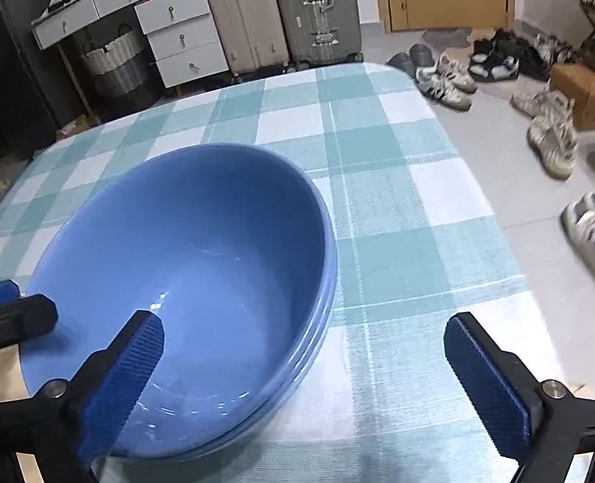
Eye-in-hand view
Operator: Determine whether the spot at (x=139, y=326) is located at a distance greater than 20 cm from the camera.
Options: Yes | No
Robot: No
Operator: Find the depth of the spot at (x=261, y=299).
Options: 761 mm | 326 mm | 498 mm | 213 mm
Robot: 213 mm
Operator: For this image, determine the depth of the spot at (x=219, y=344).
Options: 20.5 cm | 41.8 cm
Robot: 20.5 cm
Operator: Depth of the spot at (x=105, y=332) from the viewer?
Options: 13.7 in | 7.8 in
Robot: 7.8 in
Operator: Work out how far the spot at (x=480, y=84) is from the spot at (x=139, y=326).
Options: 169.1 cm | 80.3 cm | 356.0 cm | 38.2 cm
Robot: 169.1 cm
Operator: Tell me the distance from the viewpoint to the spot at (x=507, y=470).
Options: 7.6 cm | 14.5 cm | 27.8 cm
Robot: 14.5 cm
